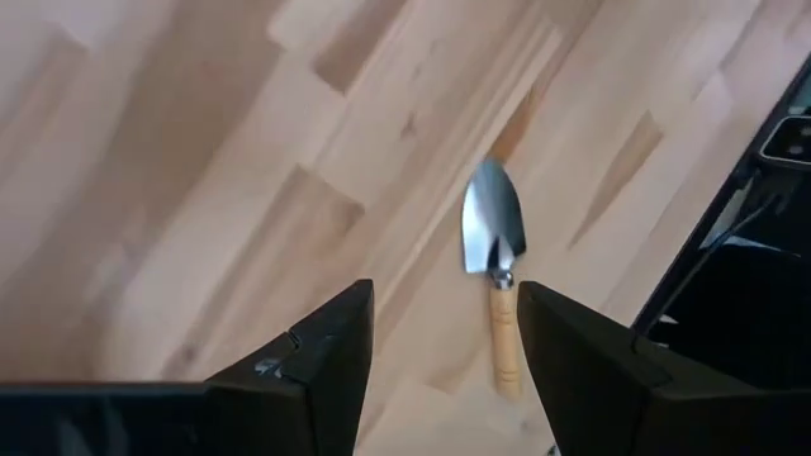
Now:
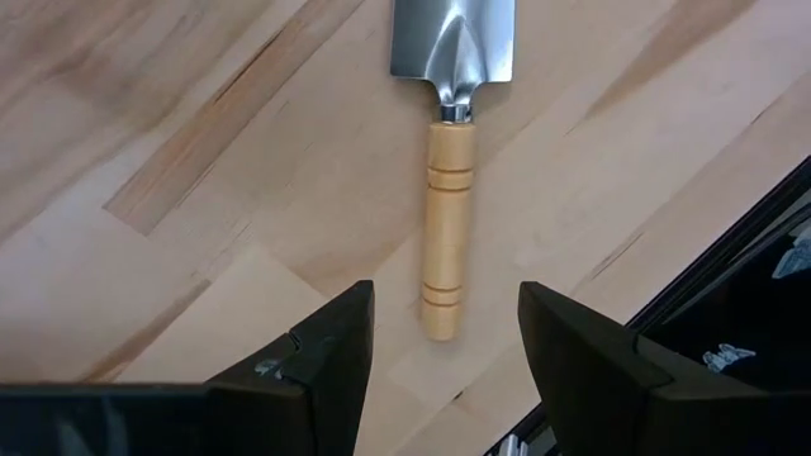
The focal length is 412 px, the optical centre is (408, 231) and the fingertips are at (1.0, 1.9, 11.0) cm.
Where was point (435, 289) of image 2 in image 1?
[505, 372]
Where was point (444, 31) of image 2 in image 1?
[491, 245]
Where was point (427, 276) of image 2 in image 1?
[498, 366]
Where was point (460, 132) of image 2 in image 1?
[508, 293]
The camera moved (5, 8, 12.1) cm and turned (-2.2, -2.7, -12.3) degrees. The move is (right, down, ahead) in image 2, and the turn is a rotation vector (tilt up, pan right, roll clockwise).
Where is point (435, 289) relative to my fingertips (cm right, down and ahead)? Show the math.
In image 1: (505, 372)
Lens distortion: small
With the camera's turn undone = (505, 372) rotated by (2.2, 2.7, 12.3) degrees = (493, 375)
Shift in y = 375 - 289 = 86 px
Pixels from centre = 375 - 231 = 144 px
Depth = (focal length × move down - pixels from centre × move ahead) / shift = (412 × 8 - 144 × 12.1) / 86 = (3296 - 1742.4) / 86 = 1553.6 / 86 = 18.1 cm
Right of the camera = (x - centre x) × depth / focal length = (435 - 408) × 18.1 / 412 = 1.2 cm
Down from the camera = (y - centre y) × depth / focal length = (289 - 231) × 18.1 / 412 = 2.5 cm
From the fingertips = (right, down, depth) - fingertips = (1.2, 2.5, 18.1) - (1.0, 1.9, 11.0) = (0.2, 0.6, 7.1) cm
Would the fingertips close on that exact spot? no
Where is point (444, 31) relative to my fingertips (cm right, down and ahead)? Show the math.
In image 1: (491, 245)
Lens distortion: small
With the camera's turn undone = (491, 245) rotated by (2.2, 2.7, 12.3) degrees = (508, 249)
Shift in y = 249 - 31 = 218 px
Pixels from centre = 249 - 231 = 18 px
Depth = (focal length × move down - pixels from centre × move ahead) / shift = (412 × 8 - 18 × 12.1) / 218 = (3296 - 217.8) / 218 = 3078.2 / 218 = 14.1 cm
Right of the camera = (x - centre x) × depth / focal length = (444 - 408) × 14.1 / 412 = 1.2 cm
Down from the camera = (y - centre y) × depth / focal length = (31 - 231) × 14.1 / 412 = -6.8 cm
From the fingertips = (right, down, depth) - fingertips = (1.2, -6.8, 14.1) - (1.0, 1.9, 11.0) = (0.2, -8.7, 3.1) cm
Would the fingertips close on that exact spot? no
